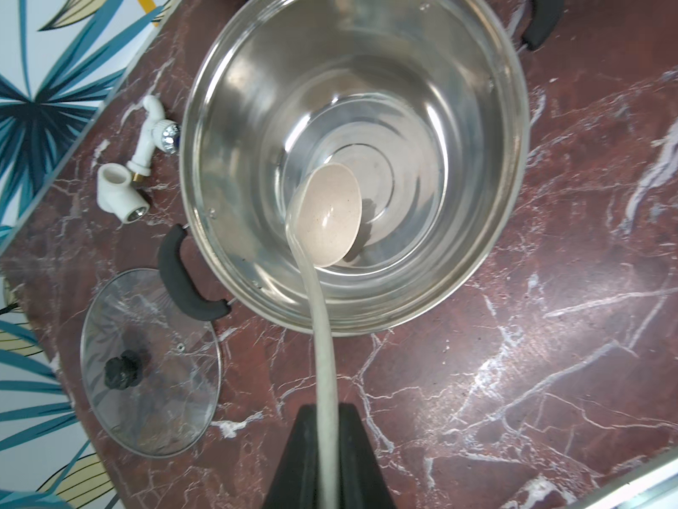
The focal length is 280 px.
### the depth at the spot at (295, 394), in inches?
13.4

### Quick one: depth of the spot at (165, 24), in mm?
380

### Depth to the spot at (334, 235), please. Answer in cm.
26.8

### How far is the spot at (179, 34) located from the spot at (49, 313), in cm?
44.7

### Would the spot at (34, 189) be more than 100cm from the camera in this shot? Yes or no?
No.

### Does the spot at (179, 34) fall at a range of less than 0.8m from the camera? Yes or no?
Yes.

